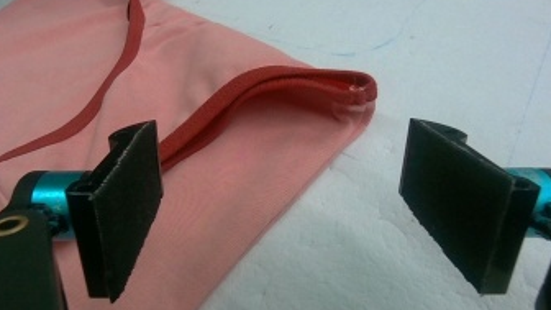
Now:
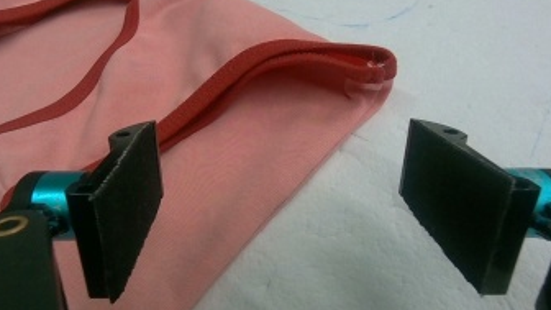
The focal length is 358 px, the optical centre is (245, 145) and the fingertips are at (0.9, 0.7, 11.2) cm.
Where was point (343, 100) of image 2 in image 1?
[332, 122]
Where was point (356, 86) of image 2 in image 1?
[342, 108]
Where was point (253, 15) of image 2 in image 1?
[246, 46]
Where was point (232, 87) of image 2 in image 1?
[226, 110]
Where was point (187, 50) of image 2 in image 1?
[183, 77]
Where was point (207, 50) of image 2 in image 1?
[202, 77]
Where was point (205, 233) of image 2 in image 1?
[204, 245]
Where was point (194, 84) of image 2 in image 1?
[189, 109]
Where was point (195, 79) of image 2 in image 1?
[191, 104]
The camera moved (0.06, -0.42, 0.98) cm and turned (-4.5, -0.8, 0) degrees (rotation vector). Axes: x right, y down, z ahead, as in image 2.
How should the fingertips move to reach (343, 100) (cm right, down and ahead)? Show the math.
Match in image 1: (332, 122)
Lens distortion: small
With the camera's turn undone = (332, 122) rotated by (4.5, 0.8, 0) degrees = (338, 93)
Shift in y = 93 - 100 = -7 px, too small to triangulate
Depth by eye ~ 15.3 cm
Right of the camera = (x - centre x) * depth / focal length = (343 - 245) * 15.3 / 358 = 4.2 cm
Down from the camera = (y - centre y) * depth / focal length = (100 - 145) * 15.3 / 358 = -1.9 cm
Offset = (right, down, depth) - fingertips = (4.2, -1.9, 15.3) - (0.9, 0.7, 11.2) = (3.3, -2.6, 4.1) cm
Between the fingers? no
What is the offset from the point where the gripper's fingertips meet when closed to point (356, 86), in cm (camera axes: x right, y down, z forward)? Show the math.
Match in image 1: (342, 108)
Lens distortion: small
With the camera's turn undone = (342, 108) rotated by (4.5, 0.8, 0) degrees = (349, 79)
Shift in x = 349 - 356 = -7 px, too small to triangulate
Depth by eye ~ 15.0 cm
Right of the camera = (x - centre x) * depth / focal length = (356 - 245) * 15.0 / 358 = 4.7 cm
Down from the camera = (y - centre y) * depth / focal length = (86 - 145) * 15.0 / 358 = -2.5 cm
Offset = (right, down, depth) - fingertips = (4.7, -2.5, 15.0) - (0.9, 0.7, 11.2) = (3.8, -3.2, 3.8) cm
Between the fingers? no
